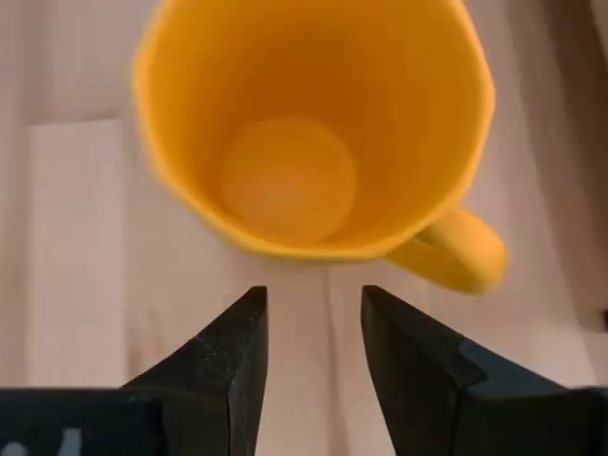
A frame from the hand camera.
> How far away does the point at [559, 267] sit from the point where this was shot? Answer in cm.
20.3 cm or so.
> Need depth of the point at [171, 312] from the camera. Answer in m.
It's roughly 0.176 m from the lens.
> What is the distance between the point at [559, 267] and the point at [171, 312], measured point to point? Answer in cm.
The distance is about 18.4 cm.
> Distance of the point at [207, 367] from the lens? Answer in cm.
6.2 cm from the camera.
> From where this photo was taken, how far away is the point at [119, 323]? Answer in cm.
I'd say 17.3 cm.
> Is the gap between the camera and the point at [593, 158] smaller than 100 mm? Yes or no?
No.
